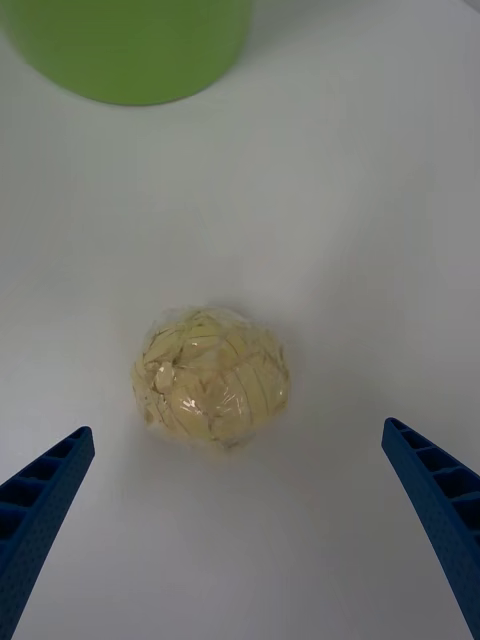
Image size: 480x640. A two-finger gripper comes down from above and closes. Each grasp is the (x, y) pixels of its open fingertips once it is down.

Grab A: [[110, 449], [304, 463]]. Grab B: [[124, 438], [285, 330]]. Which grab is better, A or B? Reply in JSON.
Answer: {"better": "B", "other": "slips"}

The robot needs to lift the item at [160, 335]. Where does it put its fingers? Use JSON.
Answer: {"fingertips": [[190, 297], [230, 474]]}

